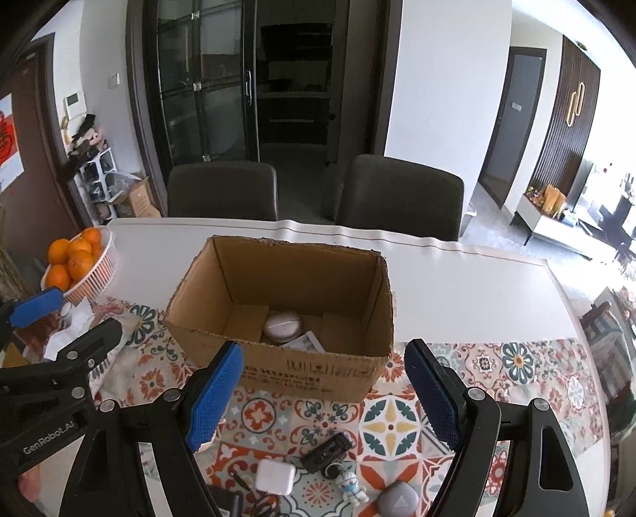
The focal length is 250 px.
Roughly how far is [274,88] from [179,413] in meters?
3.645

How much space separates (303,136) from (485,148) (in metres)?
2.426

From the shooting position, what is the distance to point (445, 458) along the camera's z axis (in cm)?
23.0

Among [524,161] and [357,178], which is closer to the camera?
[357,178]

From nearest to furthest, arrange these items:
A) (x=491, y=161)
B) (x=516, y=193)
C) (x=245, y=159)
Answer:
(x=245, y=159) < (x=516, y=193) < (x=491, y=161)

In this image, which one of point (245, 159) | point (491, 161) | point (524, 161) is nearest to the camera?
point (245, 159)

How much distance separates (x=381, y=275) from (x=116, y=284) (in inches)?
22.47

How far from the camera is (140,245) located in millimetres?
546

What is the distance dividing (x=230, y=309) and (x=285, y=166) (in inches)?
97.62

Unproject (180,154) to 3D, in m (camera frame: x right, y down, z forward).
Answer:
(-0.951, -0.740, 1.455)

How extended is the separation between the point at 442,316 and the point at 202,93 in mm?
1629

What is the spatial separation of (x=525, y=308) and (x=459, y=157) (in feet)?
3.512

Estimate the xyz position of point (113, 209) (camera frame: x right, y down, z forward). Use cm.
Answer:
(-153.9, -40.7, 139.8)

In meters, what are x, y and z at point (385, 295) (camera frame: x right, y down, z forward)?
(0.075, 0.040, 0.268)

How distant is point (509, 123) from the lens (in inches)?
88.78

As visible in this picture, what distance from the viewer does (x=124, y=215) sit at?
1.437m

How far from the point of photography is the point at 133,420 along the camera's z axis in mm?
53

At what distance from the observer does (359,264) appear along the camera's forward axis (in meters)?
0.316

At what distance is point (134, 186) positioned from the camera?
135.1cm

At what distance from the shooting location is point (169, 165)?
4.855ft

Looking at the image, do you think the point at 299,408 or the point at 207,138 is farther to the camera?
the point at 207,138

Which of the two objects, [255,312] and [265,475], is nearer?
[265,475]

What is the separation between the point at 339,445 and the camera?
0.792 ft
